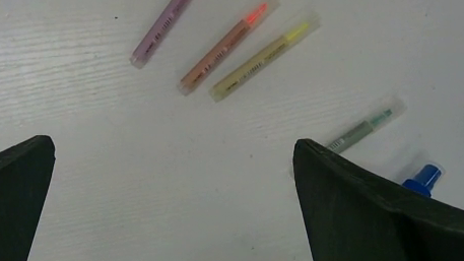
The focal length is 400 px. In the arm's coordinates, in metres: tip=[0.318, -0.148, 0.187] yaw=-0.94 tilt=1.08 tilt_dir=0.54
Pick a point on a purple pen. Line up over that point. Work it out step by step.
Purple pen: at (141, 55)
Where the gripper would land: (146, 160)
Error right in the picture ≈ -0.007 m
Error up in the picture ≈ 0.084 m
Picture right, in the arm's axes = (cos(yaw), sin(yaw)) = (cos(-0.94), sin(-0.94)) = (0.590, -0.808)
Picture up, in the arm's axes = (-sin(yaw), cos(yaw)) = (0.808, 0.590)
Move = error right × picture right + error up × picture up = -0.007 × (0.590, -0.808) + 0.084 × (0.808, 0.590) = (0.064, 0.055) m
Target = tip + move = (0.318, -0.148) + (0.064, 0.055) = (0.382, -0.093) m
Distance to move = √(0.064² + 0.055²) = 0.084 m
Already lined up (within 0.02 m)? 0.084 ≥ 0.02, so no
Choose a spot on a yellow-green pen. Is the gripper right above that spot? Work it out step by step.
Yellow-green pen: at (232, 82)
Where the gripper would land: (146, 160)
Error right in the picture ≈ 0.067 m
Error up in the picture ≈ 0.063 m
Picture right, in the arm's axes = (cos(yaw), sin(yaw)) = (cos(-0.94), sin(-0.94)) = (0.590, -0.808)
Picture up, in the arm's axes = (-sin(yaw), cos(yaw)) = (0.808, 0.590)
Move = error right × picture right + error up × picture up = 0.067 × (0.590, -0.808) + 0.063 × (0.808, 0.590) = (0.090, -0.017) m
Target = tip + move = (0.318, -0.148) + (0.090, -0.017) = (0.408, -0.165) m
Distance to move = √(0.090² + (-0.017)²) = 0.092 m
Lined up (within 0.02 m)? 0.092 ≥ 0.02, so no
